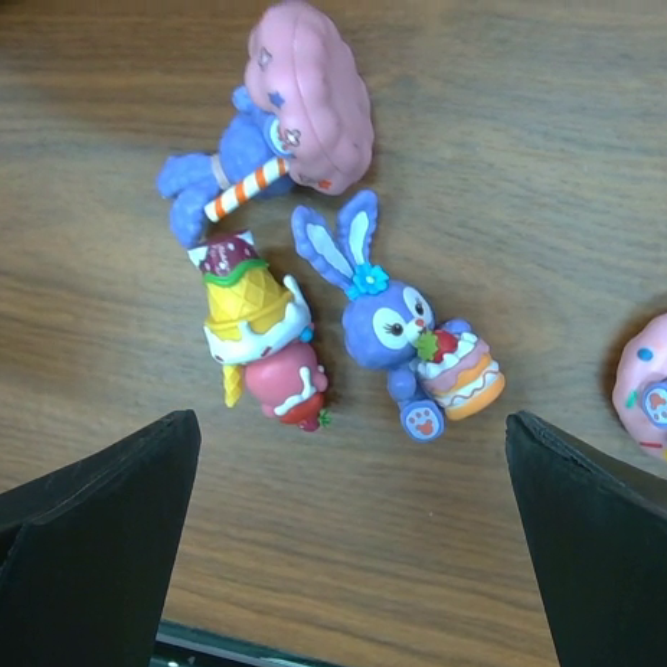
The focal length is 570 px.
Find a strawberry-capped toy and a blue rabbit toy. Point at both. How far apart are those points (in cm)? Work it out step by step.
Strawberry-capped toy: pixel (258, 327), depth ≈ 20.1 cm
Blue rabbit toy: pixel (389, 317), depth ≈ 19.8 cm
Offset in the image plane ≈ 4.6 cm
Depth offset = 20.1 - 19.8 = 0.3 cm
Distance = sqrt(offset in the image plane^2 + depth offset^2) = sqrt(4.6^2 + 0.3^2) = 4.6 cm
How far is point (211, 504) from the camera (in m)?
0.26
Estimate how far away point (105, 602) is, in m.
0.10
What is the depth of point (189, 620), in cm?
27.1
